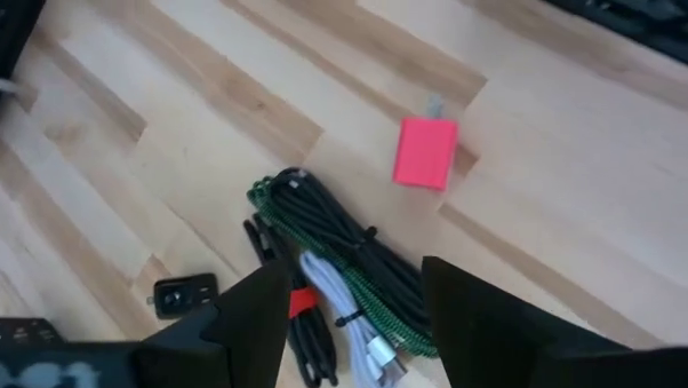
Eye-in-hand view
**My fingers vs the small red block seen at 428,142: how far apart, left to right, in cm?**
About 5.0 cm right.

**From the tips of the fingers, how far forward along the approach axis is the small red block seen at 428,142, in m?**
Estimated 0.123 m.

